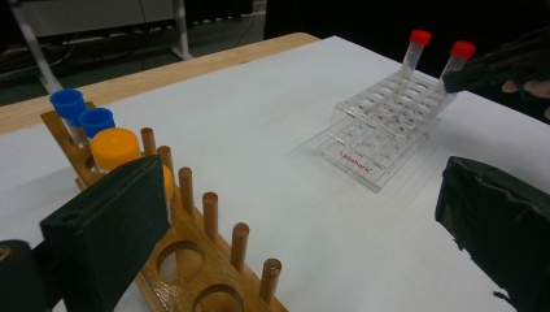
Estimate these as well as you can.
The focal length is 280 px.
- Please report the distance between the lens and the point at 36,234.
- 22.8 cm
- How much further from the lens than the point at 136,255 is the point at 88,152?
- 11.1 cm
- Where along the depth axis is the point at 431,256, counting from the camera?
- 25.4 cm
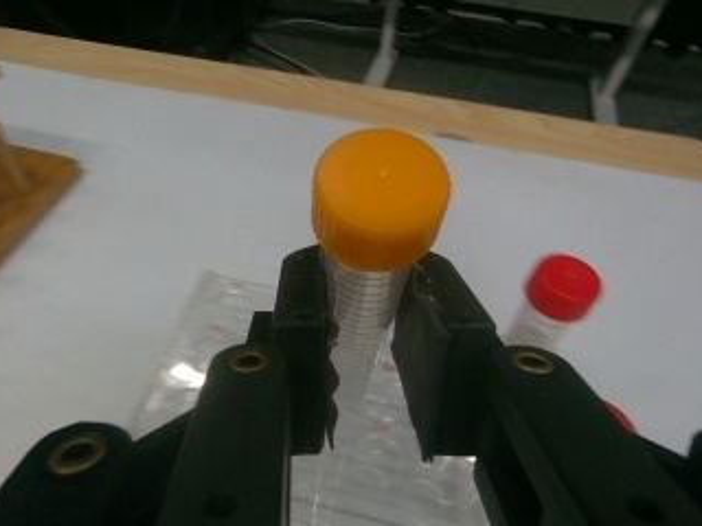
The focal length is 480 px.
- Please report the distance between the lens and the red-capped tube near 558,296.
- 15.2 cm
- Where along the depth axis is the point at 510,213, counting from the camera?
- 36.1 cm
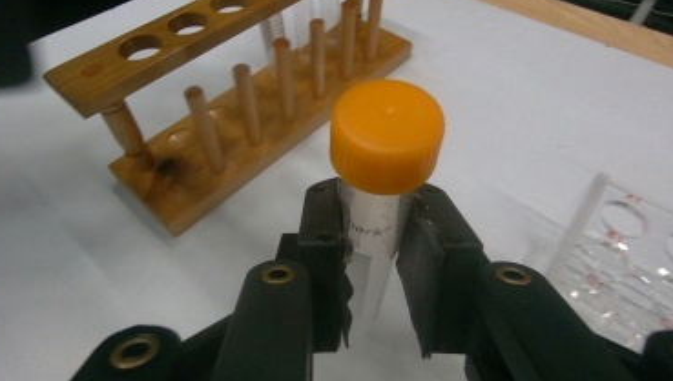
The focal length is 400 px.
- Please report the distance between the lens and the orange cap near 387,133.
- 5.6 cm
- Where along the depth axis is the wooden rack near 248,92, counting from the camera?
- 22.3 cm
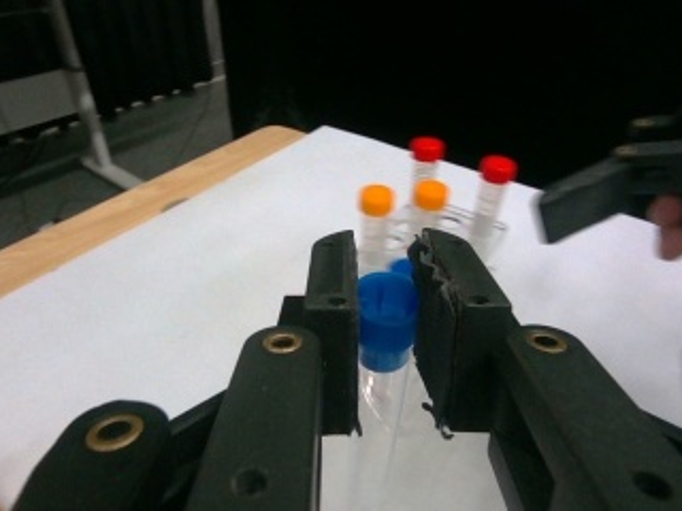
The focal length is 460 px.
- Please report the distance between the lens and the blue-capped tube near 384,320.
- 8.8 cm
- Where along the depth axis is the point at 657,375, counting from the camera?
- 32.5 cm
